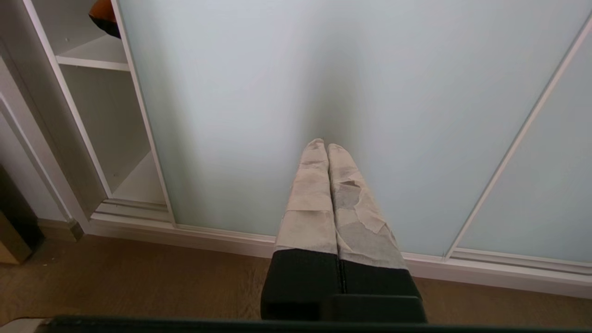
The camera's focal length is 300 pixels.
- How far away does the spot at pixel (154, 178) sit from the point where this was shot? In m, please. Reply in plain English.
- The spot at pixel (154, 178) has a depth from the camera of 1.084 m.
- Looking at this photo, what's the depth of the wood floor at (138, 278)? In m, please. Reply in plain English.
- The wood floor at (138, 278) sits 0.862 m from the camera.
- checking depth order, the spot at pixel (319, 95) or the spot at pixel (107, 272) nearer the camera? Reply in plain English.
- Comparing the spot at pixel (319, 95) and the spot at pixel (107, 272), the smaller distance from the camera belongs to the spot at pixel (319, 95).
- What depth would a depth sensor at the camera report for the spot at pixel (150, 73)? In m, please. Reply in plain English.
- The distance between the lens and the spot at pixel (150, 73) is 0.626 m.
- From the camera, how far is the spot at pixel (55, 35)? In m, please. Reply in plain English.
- The spot at pixel (55, 35) lies at roughly 0.709 m from the camera.
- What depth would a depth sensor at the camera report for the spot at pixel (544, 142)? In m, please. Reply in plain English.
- In camera coordinates, the spot at pixel (544, 142) has a depth of 0.636 m.
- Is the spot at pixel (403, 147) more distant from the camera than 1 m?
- No
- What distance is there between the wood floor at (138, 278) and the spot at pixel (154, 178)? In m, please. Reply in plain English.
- The vector from the wood floor at (138, 278) to the spot at pixel (154, 178) has a length of 0.364 m.
